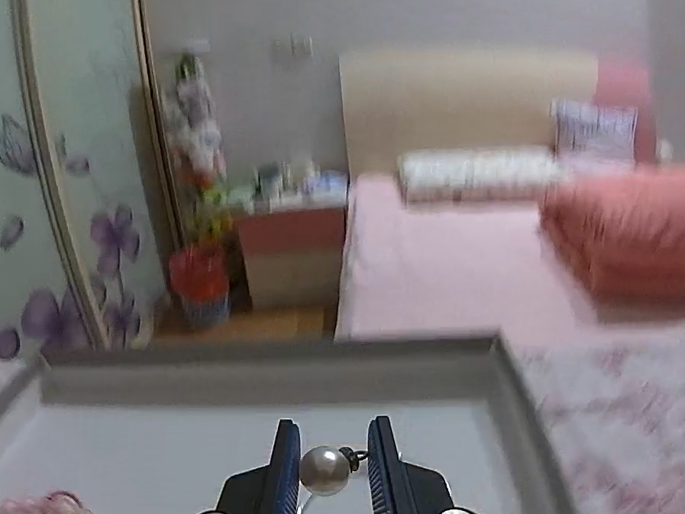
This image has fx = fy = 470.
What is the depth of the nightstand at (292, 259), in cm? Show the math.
True span ≈ 42.6 cm
Edge pixels: (290, 207), (295, 305)
Apparent span = sqrt((295 - 290)^2 + (305 - 207)^2) = 98 px
Distance = focal length * true span / apparent span = 470 * 42.6 / 98 = 204.3 cm
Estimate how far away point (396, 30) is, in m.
1.805
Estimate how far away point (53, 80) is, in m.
1.253
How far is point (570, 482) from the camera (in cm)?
20.6
